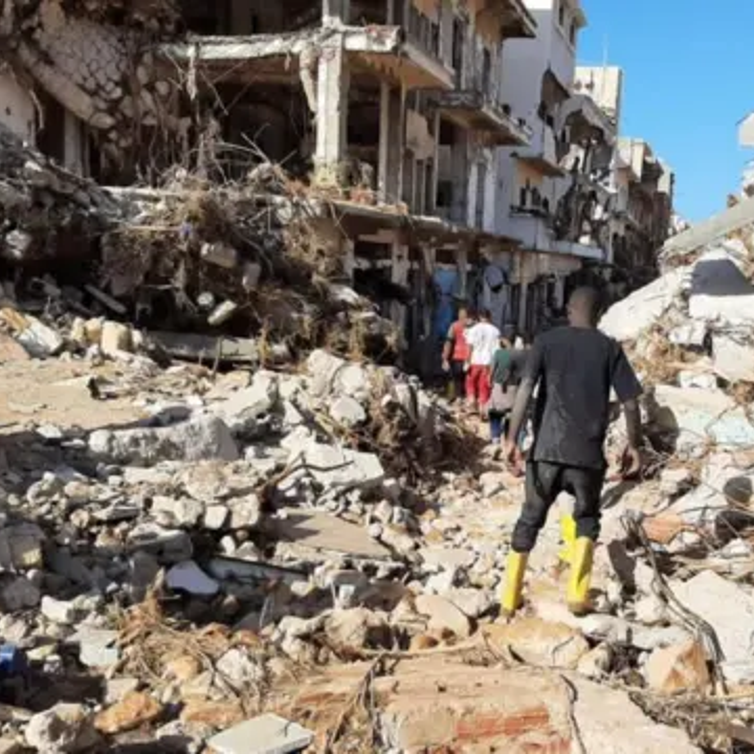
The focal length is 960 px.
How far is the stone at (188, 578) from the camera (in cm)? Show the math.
Edge pixels: (164, 573), (219, 587)
True size ~ 27.0 cm
Size in pixels = sqrt((219 - 164)**2 + (587 - 573)**2) = 57 px
Depth = focal length * true size / size in pixels = 960 * 27.0 / 57 = 454.7 cm
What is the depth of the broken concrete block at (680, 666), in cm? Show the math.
Edge pixels: (642, 669), (709, 669)
True size ~ 27.4 cm
Size in pixels = 709 - 642 = 67 px
Depth = focal length * true size / size in pixels = 960 * 27.4 / 67 = 392.6 cm
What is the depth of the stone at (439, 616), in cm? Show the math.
Edge pixels: (414, 606), (471, 623)
True size ~ 27.7 cm
Size in pixels = sqrt((471 - 414)**2 + (623 - 606)**2) = 59 px
Depth = focal length * true size / size in pixels = 960 * 27.7 / 59 = 450.7 cm
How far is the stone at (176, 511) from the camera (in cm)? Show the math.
Edge pixels: (148, 510), (203, 512)
True size ~ 28.8 cm
Size in pixels = sqrt((203 - 148)**2 + (512 - 510)**2) = 55 px
Depth = focal length * true size / size in pixels = 960 * 28.8 / 55 = 502.7 cm
